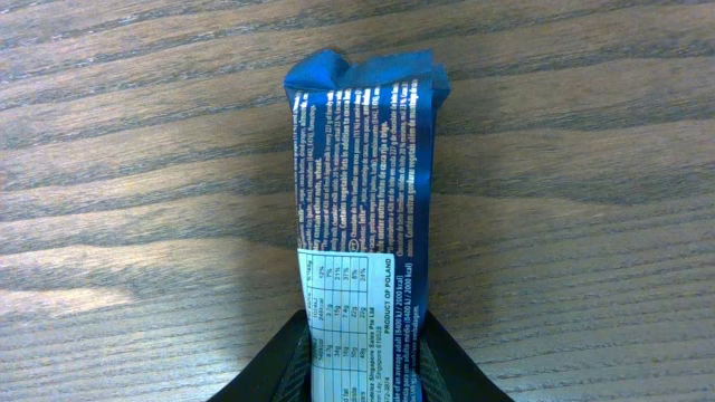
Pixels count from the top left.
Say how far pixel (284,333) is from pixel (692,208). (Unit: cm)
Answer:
10.5 centimetres
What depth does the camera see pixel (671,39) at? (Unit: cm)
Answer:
8.9 centimetres
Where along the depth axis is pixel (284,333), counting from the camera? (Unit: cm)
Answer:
7.8 centimetres
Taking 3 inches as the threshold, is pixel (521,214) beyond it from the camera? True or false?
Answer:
true
